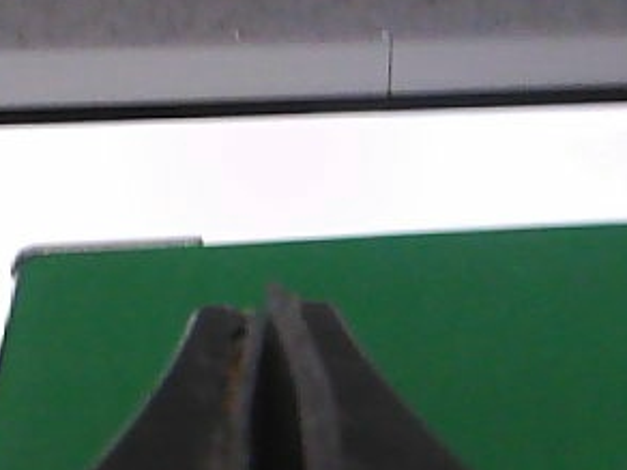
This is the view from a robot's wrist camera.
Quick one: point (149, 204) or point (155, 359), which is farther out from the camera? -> Point (149, 204) is the farther one.
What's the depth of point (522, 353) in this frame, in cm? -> Close to 40.3 centimetres.
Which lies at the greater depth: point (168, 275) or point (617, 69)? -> Point (617, 69), I'd say.
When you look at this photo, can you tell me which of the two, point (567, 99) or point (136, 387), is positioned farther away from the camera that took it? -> Point (567, 99) is further away.
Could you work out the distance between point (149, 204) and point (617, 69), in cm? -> Just about 28.7 centimetres.
